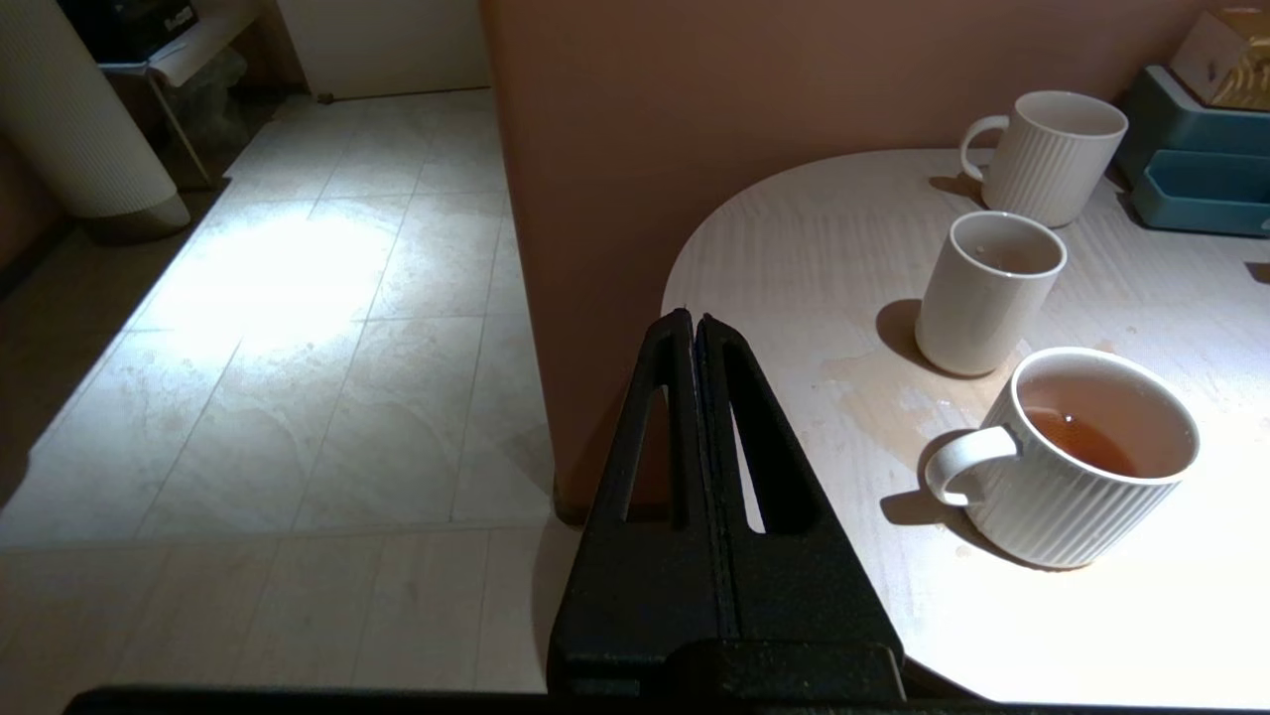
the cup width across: 67 mm
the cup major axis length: 118 mm
